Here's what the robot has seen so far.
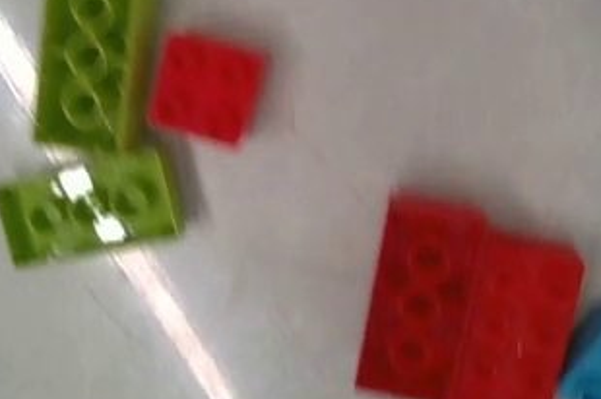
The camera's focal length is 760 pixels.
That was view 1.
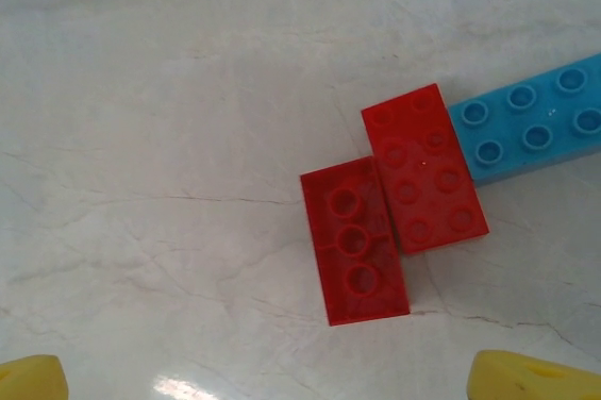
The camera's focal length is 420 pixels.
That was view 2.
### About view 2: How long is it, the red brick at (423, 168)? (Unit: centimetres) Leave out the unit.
6.3

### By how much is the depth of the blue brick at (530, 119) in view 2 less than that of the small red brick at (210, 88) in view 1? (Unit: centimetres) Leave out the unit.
9.3

